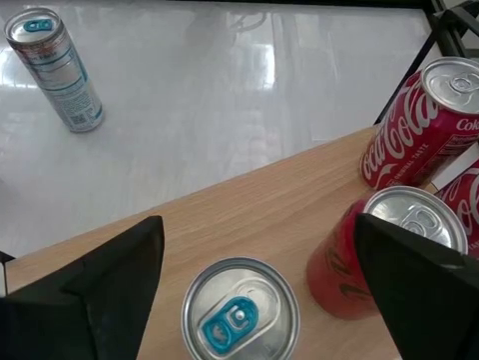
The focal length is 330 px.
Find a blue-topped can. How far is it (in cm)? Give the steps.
Location: (241, 315)
Edge pixels: (183, 308), (297, 308)
Size in the image = 297 - 183 = 114 px
Actual size ~ 5.0 cm
Distance from the camera = focal length * actual size / size in the image = 330 * 5.0 / 114 = 14.5 cm
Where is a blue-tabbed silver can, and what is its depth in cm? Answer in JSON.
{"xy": [37, 35], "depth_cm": 30.0}
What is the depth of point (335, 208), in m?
0.306
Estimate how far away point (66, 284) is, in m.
0.062
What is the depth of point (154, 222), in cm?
9.9
